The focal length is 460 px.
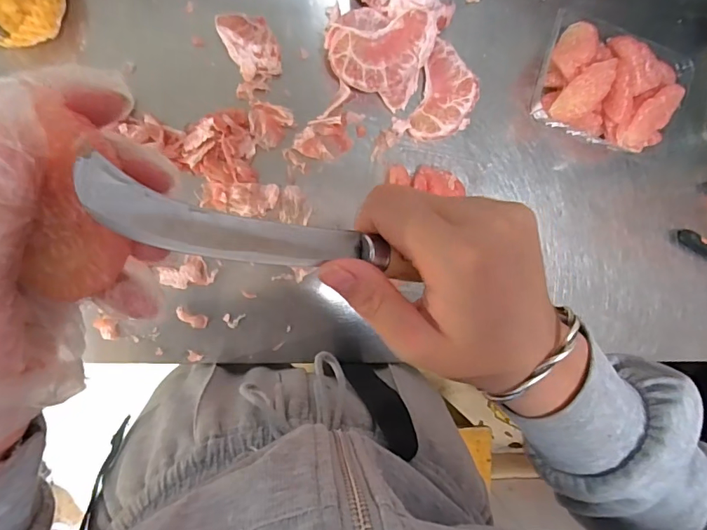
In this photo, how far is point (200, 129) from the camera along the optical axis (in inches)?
17.57

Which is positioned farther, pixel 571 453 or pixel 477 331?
pixel 571 453

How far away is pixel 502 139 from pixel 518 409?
37.6cm

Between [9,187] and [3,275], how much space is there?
26 millimetres

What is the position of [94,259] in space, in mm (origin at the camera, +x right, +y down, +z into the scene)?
(-88, -2, 155)

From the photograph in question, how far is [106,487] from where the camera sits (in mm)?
361

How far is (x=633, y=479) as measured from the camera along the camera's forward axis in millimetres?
228

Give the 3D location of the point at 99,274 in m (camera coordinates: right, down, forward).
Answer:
(-0.088, 0.003, 0.158)

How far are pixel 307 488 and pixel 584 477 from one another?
16.6 centimetres

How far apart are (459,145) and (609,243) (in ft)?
0.737

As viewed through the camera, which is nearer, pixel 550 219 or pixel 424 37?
pixel 424 37

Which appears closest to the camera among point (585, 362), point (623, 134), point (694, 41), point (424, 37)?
point (585, 362)

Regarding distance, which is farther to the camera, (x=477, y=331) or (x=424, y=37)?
(x=424, y=37)

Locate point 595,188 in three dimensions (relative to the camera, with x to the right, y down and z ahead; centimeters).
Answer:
(29.2, -9.2, 55.0)

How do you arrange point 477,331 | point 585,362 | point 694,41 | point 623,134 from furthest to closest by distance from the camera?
point 694,41
point 623,134
point 585,362
point 477,331

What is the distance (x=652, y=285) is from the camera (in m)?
0.571

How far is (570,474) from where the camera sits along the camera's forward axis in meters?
0.252

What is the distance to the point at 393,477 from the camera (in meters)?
0.232

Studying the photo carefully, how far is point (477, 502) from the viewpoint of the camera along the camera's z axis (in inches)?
14.18

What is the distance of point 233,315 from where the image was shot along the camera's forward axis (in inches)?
19.13

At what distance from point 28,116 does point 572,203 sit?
0.545m

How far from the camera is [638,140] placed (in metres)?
0.500

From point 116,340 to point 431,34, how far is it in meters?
0.439
